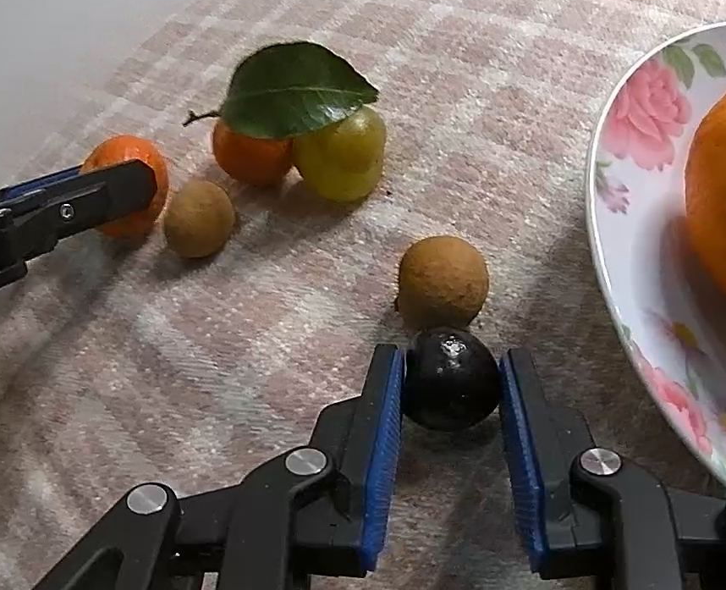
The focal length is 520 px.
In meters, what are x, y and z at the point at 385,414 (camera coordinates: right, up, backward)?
(0.004, -0.023, -0.097)

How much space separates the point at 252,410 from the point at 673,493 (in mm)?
113

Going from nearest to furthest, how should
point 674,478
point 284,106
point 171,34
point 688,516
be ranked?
point 688,516 < point 674,478 < point 284,106 < point 171,34

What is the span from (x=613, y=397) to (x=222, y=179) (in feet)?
0.543

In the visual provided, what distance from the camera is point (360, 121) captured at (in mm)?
165

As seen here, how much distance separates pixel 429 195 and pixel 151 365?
111 millimetres

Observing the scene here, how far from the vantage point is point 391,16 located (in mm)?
232

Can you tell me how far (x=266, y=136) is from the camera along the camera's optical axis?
161 millimetres

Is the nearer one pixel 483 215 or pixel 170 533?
pixel 170 533

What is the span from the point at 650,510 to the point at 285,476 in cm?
5.7

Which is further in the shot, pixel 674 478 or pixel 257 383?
pixel 257 383

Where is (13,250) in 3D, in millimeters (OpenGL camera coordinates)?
(-94, 8, -116)

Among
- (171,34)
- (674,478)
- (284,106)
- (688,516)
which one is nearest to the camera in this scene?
(688,516)

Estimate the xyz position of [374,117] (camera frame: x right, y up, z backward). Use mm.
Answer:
(3, 59, -169)

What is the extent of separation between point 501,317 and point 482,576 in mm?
71

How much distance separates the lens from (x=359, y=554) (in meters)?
0.071

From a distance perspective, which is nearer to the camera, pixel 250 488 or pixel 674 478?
pixel 250 488

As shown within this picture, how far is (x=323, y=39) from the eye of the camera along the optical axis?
23.7cm

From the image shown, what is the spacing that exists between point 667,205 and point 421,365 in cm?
7.8

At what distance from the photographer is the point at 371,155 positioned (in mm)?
168

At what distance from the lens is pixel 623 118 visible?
0.409ft

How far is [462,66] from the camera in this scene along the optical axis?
0.200 m

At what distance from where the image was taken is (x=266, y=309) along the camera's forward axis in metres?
0.167
